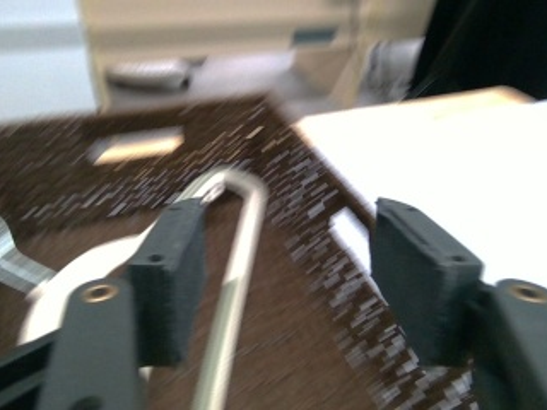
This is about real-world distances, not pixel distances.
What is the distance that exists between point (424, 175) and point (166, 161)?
0.331 metres

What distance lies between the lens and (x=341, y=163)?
0.496 metres

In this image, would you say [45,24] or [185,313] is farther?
[45,24]

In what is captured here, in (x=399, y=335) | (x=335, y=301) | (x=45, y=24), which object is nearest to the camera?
(x=399, y=335)

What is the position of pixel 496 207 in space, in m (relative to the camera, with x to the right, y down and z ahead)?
(0.267, 0.003, 0.460)

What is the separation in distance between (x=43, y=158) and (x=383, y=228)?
0.311 meters

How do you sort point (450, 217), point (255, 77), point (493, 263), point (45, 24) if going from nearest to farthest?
point (493, 263)
point (450, 217)
point (45, 24)
point (255, 77)

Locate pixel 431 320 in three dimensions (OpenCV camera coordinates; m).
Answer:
(0.031, 0.023, 0.075)

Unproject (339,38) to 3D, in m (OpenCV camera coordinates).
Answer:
(0.288, -0.738, 1.658)

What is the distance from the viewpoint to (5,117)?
1195 millimetres

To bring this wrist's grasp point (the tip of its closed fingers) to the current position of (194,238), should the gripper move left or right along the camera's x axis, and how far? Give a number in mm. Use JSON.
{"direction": "left", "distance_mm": 21}

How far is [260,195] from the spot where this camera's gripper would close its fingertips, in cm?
28.7

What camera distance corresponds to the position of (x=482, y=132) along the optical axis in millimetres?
598

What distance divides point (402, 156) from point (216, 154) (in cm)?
27.6

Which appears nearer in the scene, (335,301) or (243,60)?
(335,301)

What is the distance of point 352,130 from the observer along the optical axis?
59.8 cm

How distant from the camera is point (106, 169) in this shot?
0.336 meters

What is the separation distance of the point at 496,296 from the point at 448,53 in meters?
1.642

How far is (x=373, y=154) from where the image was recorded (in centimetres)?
51.8

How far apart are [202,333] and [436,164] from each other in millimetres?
390

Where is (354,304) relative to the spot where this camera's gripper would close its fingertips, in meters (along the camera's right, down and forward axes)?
(0.058, 0.067, 0.166)

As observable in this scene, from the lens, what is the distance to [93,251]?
0.815 ft

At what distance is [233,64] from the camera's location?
7.206 feet

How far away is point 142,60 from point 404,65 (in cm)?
142.7

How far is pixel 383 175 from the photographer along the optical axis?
486 millimetres

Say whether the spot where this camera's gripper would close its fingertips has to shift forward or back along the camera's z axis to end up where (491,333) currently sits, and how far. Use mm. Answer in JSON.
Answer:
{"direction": "back", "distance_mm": 49}

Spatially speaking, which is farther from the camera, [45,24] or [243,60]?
[243,60]
